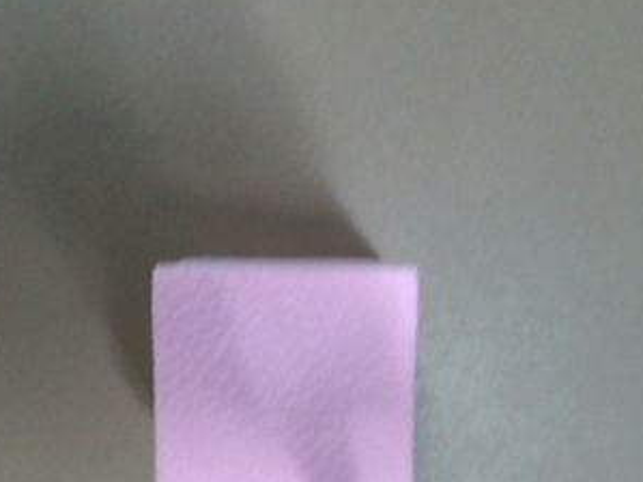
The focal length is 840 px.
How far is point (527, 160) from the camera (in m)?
0.242
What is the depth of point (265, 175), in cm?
24.5
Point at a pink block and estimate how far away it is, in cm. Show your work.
Pixel: (284, 360)
Opposite edges: (155, 392), (413, 392)
Size in the image = 413 - 155 = 258 px
Actual size: about 5.9 cm
Depth = focal length * actual size / size in the image = 840 * 5.9 / 258 = 19.2 cm
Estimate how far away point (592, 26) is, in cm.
23.7
